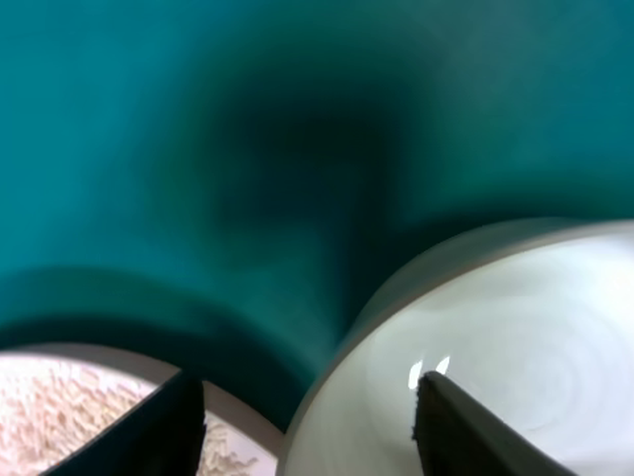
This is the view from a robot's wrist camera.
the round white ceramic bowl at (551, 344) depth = 0.11 m
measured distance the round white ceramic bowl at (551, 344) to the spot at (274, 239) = 0.08 m
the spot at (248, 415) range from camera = 0.13 m
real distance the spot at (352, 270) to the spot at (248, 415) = 0.06 m
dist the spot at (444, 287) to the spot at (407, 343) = 0.02 m
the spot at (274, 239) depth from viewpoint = 0.12 m
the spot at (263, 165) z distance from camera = 0.11 m
